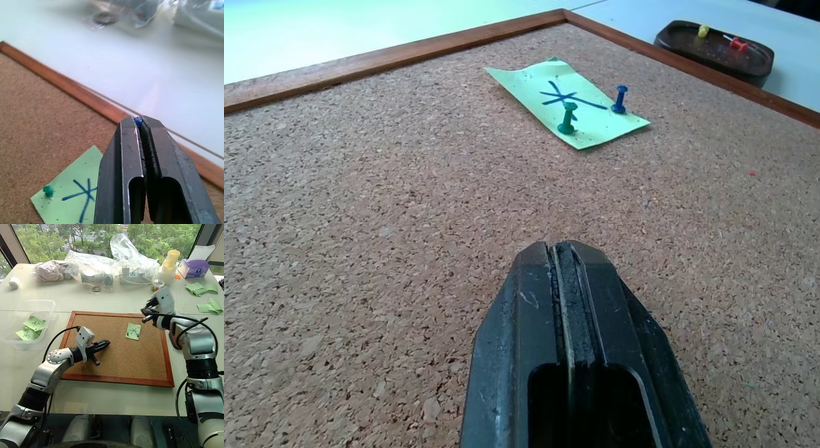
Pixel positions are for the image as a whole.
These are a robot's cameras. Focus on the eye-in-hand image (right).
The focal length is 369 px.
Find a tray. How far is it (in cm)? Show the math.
Position in the image: (690, 50)
Opposite edges: (664, 28), (771, 69)
Size in the image = sqrt((771 - 664)**2 + (69 - 28)**2) = 115 px
Physical size ~ 9.0 cm
Distance = focal length * physical size / size in the image = 369 * 9.0 / 115 = 28.9 cm
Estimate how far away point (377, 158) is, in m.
0.140
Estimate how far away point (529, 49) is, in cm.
23.7
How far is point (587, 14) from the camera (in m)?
0.335
